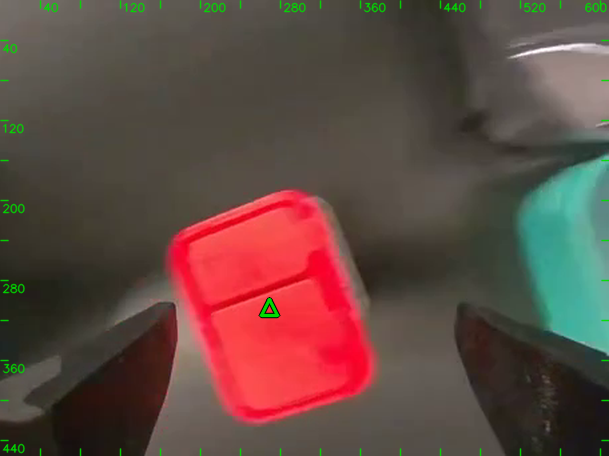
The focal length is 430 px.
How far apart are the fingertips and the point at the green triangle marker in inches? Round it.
1 inch

